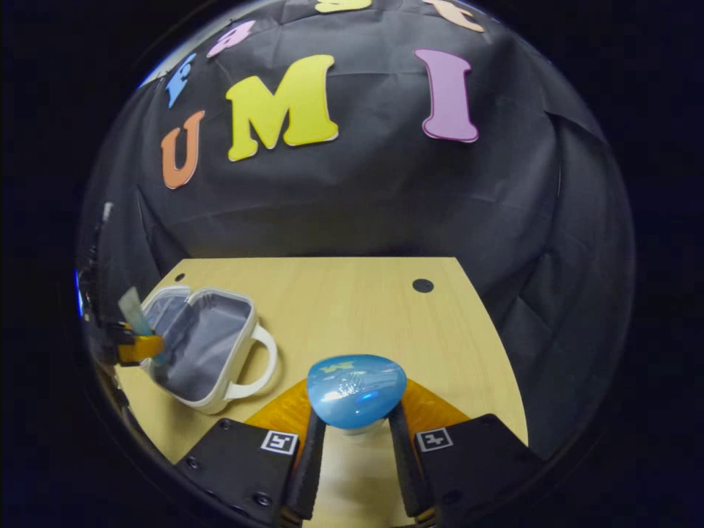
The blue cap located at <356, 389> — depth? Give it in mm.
~89 mm.
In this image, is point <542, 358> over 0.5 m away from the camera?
Yes.
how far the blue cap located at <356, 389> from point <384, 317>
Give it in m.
~0.402 m.
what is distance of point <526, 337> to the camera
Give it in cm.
~73.6 cm.
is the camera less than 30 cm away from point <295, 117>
No.
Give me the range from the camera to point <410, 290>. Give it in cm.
~55.8 cm.
